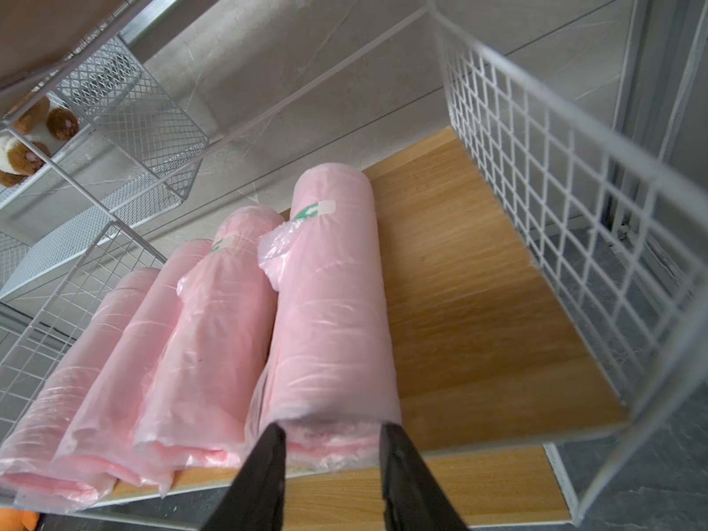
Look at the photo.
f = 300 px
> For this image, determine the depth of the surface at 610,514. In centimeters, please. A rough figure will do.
26
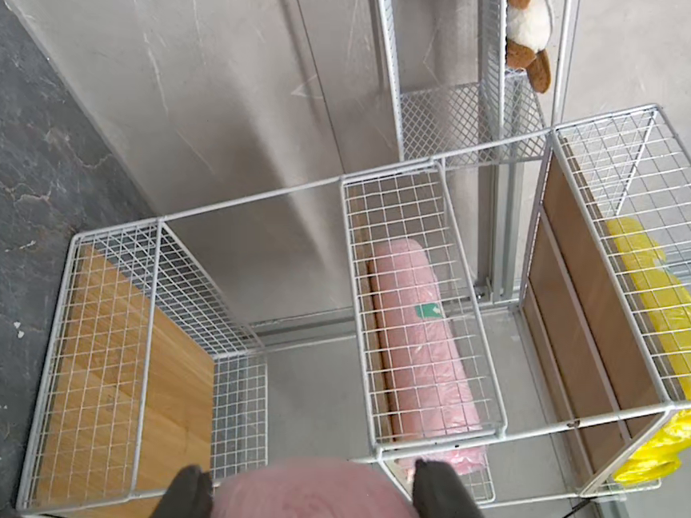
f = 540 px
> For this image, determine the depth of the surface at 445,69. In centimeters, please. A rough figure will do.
53
